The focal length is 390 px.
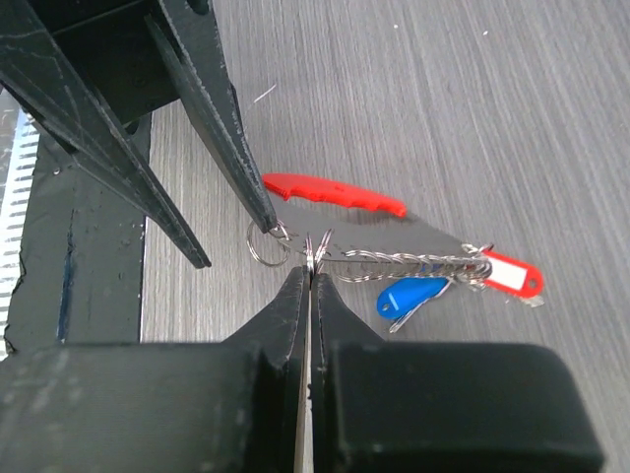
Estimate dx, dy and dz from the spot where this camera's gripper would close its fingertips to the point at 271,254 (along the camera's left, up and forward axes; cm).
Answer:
(3.0, 0.5, 12.8)

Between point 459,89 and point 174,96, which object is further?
point 459,89

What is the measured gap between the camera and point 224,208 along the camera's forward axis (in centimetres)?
29.3

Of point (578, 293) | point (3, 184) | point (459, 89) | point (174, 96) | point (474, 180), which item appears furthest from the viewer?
point (3, 184)

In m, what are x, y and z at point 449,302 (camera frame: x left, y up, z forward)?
(-0.087, -0.043, 0.251)

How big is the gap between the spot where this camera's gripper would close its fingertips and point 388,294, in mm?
115

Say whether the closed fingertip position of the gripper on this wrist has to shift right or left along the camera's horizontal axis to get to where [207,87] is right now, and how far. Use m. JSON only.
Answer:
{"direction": "left", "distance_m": 0.034}

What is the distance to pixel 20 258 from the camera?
300 millimetres

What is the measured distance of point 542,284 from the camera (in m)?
0.25

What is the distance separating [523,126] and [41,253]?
1.246 feet

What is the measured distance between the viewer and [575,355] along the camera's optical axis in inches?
9.10

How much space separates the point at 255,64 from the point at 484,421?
1.142 ft

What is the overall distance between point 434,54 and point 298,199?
0.539 feet

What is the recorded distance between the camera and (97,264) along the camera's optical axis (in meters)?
0.29

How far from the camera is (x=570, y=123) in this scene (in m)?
0.28

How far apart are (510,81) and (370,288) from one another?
19.4 cm

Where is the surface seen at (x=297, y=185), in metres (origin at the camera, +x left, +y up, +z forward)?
(0.013, 0.035, 0.268)

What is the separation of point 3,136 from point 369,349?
43.2 centimetres

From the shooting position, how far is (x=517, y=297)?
24.5cm

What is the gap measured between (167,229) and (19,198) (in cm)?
27.1

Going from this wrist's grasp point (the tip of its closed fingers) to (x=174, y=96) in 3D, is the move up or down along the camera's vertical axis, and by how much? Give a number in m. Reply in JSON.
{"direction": "up", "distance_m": 0.081}

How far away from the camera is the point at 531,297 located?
9.59 inches

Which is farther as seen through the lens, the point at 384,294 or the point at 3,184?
the point at 3,184

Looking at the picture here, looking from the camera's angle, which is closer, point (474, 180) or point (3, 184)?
point (474, 180)

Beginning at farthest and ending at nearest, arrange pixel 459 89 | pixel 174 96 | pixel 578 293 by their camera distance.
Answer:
pixel 459 89 > pixel 578 293 > pixel 174 96

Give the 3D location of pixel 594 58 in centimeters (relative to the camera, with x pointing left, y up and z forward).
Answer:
(-21.2, 13.5, 29.1)

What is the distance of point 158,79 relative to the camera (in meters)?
0.16
